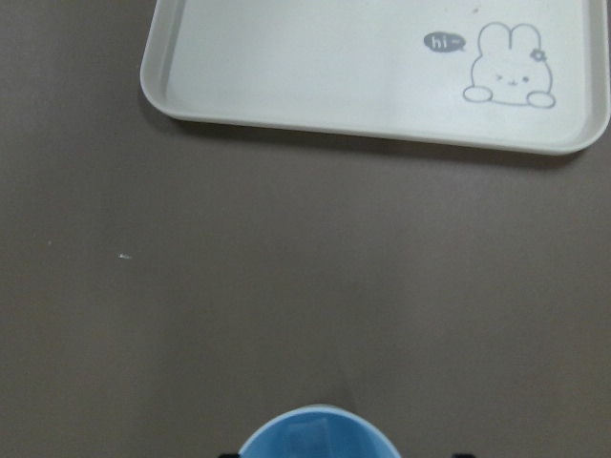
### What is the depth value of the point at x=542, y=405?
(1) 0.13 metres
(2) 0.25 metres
2

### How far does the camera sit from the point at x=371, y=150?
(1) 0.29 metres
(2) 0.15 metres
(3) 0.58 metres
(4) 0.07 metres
1

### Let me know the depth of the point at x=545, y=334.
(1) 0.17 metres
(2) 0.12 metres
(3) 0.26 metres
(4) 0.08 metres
3

